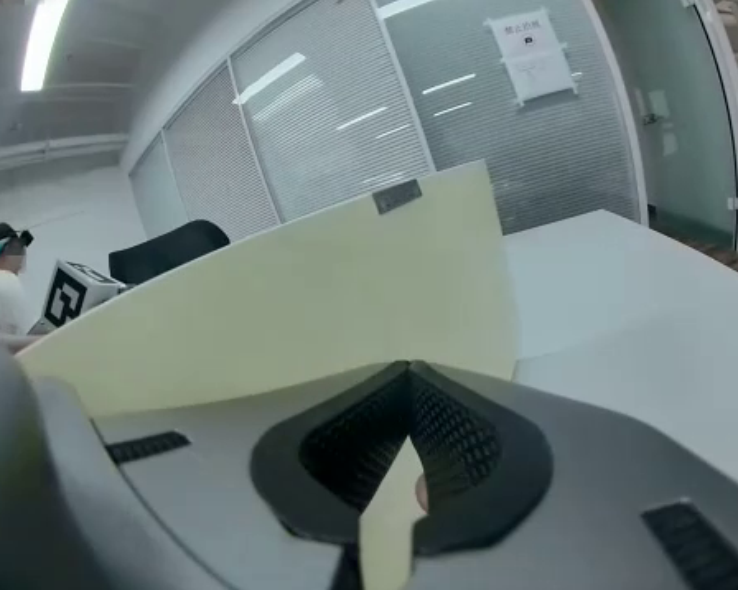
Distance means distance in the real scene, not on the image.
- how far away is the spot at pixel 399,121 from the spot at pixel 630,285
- Approximately 123.3 cm
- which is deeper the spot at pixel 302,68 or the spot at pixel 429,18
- The spot at pixel 302,68
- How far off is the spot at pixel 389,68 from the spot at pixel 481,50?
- Approximately 48.8 cm
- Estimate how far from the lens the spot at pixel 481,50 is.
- Approximately 76.8 cm
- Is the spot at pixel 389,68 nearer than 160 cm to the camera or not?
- Yes
